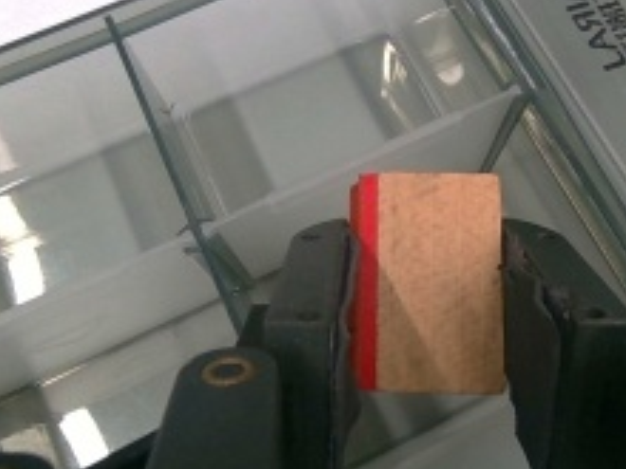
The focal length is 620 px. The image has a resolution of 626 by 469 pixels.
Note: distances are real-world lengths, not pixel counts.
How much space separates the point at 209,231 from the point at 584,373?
0.208 feet

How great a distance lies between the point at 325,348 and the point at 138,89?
0.228 feet

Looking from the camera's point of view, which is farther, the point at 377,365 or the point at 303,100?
the point at 303,100

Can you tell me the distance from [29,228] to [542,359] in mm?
125

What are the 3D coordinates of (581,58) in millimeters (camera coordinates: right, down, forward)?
(64, -42, 141)

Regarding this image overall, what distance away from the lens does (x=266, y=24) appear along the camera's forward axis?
0.451 feet

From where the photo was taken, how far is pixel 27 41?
121 mm

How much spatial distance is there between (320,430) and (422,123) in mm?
101

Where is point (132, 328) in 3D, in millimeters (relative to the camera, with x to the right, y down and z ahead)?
(-38, 20, 135)

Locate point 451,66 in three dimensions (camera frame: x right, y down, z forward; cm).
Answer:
(3.6, -4.3, 15.7)

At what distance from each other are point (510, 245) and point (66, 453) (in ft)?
0.344

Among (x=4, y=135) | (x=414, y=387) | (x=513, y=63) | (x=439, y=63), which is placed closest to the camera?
(x=414, y=387)

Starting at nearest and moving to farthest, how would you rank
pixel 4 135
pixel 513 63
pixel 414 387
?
1. pixel 414 387
2. pixel 513 63
3. pixel 4 135

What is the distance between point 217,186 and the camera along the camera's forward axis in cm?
15.2

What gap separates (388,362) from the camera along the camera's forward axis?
82 millimetres

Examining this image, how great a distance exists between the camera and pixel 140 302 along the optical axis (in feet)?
0.402

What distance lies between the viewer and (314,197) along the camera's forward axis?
11.0 centimetres

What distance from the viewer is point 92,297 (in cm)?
10.9

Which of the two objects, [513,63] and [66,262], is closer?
[513,63]

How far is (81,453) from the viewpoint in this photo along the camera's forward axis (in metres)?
0.136

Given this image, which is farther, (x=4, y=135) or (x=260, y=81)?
(x=260, y=81)

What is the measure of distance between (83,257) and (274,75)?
0.064m

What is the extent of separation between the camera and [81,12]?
6.71 inches
